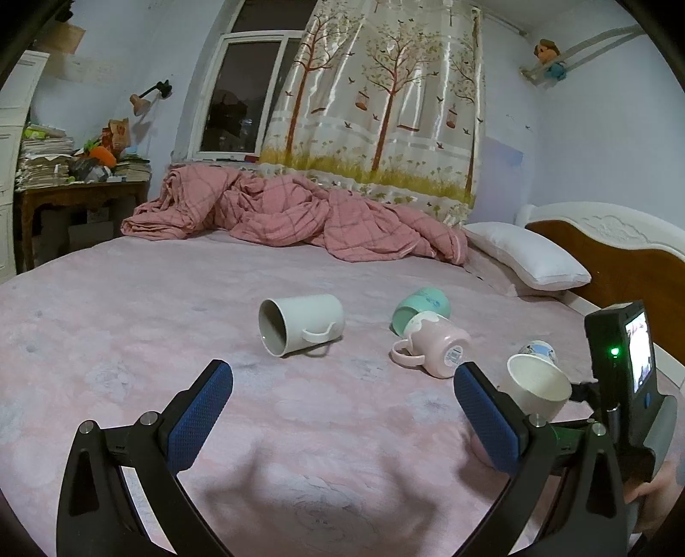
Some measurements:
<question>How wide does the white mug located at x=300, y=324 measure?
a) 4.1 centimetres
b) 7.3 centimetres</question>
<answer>b)</answer>
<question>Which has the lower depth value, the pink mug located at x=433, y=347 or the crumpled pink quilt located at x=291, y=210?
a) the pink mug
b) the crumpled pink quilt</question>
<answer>a)</answer>
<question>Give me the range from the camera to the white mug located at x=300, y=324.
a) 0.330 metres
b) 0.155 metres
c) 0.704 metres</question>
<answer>a)</answer>
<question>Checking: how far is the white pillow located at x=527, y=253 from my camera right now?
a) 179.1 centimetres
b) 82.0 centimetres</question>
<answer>b)</answer>
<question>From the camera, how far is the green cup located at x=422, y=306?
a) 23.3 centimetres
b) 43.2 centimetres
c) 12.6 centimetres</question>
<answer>b)</answer>
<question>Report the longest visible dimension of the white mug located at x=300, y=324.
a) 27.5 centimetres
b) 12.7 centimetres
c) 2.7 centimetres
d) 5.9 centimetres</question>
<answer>b)</answer>
